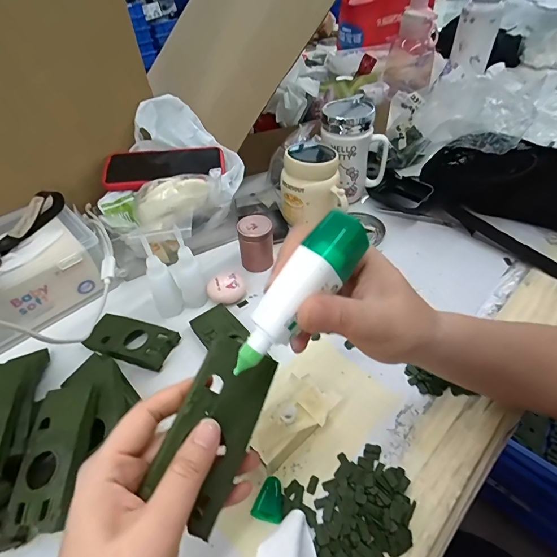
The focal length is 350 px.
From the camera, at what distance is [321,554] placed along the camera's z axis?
26.2 centimetres

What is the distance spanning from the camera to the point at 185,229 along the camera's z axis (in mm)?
419

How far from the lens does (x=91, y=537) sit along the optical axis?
15.8 centimetres

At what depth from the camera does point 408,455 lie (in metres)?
0.312

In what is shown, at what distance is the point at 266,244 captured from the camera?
46.2 centimetres

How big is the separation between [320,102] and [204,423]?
0.611 meters

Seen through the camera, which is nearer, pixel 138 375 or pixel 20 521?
pixel 20 521

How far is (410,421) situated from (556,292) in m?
0.264

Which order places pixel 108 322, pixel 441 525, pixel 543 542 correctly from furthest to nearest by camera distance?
1. pixel 543 542
2. pixel 108 322
3. pixel 441 525

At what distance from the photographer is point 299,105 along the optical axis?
60.3cm

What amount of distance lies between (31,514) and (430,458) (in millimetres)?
319

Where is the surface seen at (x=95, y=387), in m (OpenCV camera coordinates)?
(-0.159, 0.095, 0.304)

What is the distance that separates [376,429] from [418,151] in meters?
0.503

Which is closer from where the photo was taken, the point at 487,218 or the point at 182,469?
the point at 182,469

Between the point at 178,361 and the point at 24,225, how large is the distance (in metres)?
0.249

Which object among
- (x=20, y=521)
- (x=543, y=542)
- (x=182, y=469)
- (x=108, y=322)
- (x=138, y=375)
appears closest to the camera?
(x=182, y=469)

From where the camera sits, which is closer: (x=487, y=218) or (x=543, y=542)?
(x=487, y=218)

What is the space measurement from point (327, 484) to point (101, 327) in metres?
0.299

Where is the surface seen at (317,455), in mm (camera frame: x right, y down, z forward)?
(35, 159, 313)

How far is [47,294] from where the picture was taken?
1.331 feet

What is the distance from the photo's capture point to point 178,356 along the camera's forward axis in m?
0.391

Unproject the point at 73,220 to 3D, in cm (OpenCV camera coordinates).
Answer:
(-26.0, -7.3, 44.0)

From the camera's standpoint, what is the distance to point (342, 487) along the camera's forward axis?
0.964 feet
